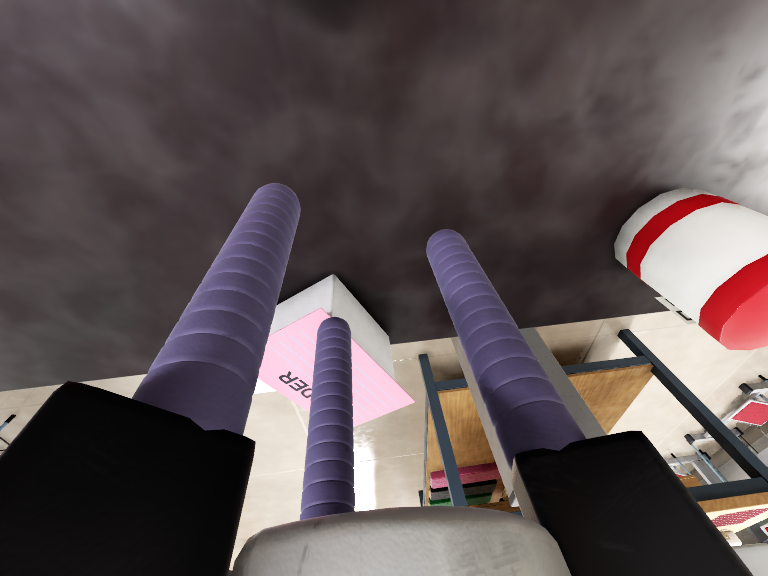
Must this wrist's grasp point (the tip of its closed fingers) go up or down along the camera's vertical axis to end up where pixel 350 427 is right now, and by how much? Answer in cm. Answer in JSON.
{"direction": "down", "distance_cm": 6.5}

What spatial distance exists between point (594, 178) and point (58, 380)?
0.49 m

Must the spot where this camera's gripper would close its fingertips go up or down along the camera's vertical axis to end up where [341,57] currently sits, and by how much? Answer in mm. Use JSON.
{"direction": "up", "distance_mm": 108}

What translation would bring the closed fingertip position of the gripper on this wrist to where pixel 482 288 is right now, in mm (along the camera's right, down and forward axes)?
(44, 13, -43)

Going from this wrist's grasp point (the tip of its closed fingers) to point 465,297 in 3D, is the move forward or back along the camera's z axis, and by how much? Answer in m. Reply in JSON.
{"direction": "back", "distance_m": 0.044}

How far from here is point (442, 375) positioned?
1.86m

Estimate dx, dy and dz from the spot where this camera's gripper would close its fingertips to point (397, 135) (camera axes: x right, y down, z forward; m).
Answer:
(0.022, -0.080, 0.048)

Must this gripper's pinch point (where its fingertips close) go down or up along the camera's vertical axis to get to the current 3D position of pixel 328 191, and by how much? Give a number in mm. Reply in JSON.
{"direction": "up", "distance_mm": 51}

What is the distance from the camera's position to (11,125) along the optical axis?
0.17 metres

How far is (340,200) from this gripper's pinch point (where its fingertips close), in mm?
85

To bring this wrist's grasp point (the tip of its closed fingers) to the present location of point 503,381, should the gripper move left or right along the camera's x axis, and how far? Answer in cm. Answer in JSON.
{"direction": "right", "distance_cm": 4.2}

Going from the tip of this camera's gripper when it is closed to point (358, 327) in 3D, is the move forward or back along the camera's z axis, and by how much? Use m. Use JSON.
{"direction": "forward", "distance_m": 0.097}

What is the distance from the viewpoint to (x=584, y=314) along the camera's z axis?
0.30 metres

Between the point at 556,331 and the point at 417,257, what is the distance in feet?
5.76

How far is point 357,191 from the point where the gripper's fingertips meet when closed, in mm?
84

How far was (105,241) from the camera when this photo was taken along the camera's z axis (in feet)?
0.69

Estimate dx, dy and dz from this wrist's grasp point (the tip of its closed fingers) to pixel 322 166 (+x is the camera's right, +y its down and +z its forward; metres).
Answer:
(-0.025, -0.064, 0.055)

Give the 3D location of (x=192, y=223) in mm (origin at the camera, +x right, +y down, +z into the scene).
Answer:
(-130, -44, 209)

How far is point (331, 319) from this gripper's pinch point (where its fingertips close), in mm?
33

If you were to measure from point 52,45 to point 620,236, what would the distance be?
36.9 centimetres
